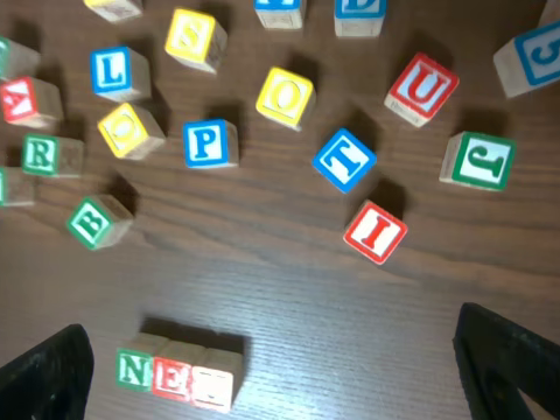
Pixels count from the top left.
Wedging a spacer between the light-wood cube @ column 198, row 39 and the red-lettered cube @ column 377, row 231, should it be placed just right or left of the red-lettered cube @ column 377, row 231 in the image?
left
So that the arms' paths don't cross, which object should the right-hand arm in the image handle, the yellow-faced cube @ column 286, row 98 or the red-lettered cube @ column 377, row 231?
the red-lettered cube
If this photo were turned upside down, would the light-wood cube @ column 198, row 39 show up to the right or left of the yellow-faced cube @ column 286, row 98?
right
